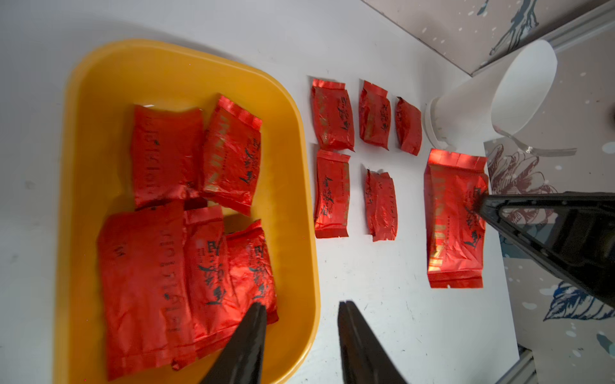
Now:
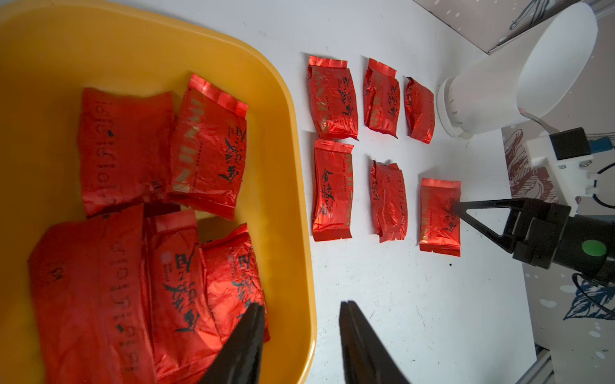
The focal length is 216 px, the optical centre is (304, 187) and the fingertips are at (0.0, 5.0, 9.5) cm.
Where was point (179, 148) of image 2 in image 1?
[210, 155]
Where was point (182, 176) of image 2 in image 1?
[212, 178]
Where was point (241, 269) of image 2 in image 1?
[256, 257]
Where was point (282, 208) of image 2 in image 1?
[291, 207]
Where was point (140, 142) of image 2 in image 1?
[178, 149]
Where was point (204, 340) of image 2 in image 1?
[229, 313]
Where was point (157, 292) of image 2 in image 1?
[193, 271]
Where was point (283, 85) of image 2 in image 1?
[293, 104]
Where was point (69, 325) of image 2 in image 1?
[127, 293]
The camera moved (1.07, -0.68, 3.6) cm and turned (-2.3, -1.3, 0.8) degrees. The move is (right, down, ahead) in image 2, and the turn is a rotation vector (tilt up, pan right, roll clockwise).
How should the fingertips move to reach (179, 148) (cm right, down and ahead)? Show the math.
In image 1: (210, 155)
Lens distortion: small
With the camera's turn undone = (210, 155) rotated by (2.3, 1.3, -0.8) degrees = (215, 148)
Parallax in x = 215 - 179 = 36 px
Pixels from centre = 215 - 304 = -89 px
Depth = (focal length × move right - pixels from centre × move ahead) / parallax = (216 × 1.07 - (-89) × 3.6) / 36 = (231.12 - (-320.4)) / 36 = 551.52 / 36 = 15.3 cm
Right of the camera ≈ -8.8 cm
Down from the camera ≈ -2.6 cm
From the fingertips = (right, down, depth) - fingertips = (-8.8, -2.6, 15.3) - (0.0, 5.0, 9.5) = (-8.8, -7.6, 5.8) cm
Is that point where the fingertips would close? no
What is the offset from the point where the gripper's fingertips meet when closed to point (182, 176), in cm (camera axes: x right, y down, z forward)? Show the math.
In image 1: (212, 178)
Lens distortion: small
With the camera's turn undone = (212, 178) rotated by (2.3, 1.3, -0.8) degrees = (217, 171)
Parallax in x = 217 - 182 = 35 px
Pixels from centre = 217 - 304 = -87 px
Depth = (focal length × move right - pixels from centre × move ahead) / parallax = (216 × 1.07 - (-87) × 3.6) / 35 = (231.12 - (-313.2)) / 35 = 544.32 / 35 = 15.6 cm
Right of the camera = (x - centre x) × depth / focal length = (182 - 304) × 15.6 / 216 = -8.8 cm
Down from the camera = (y - centre y) × depth / focal length = (176 - 187) × 15.6 / 216 = -0.8 cm
From the fingertips = (right, down, depth) - fingertips = (-8.8, -0.8, 15.6) - (0.0, 5.0, 9.5) = (-8.8, -5.8, 6.1) cm
Is that point where the fingertips would close? no
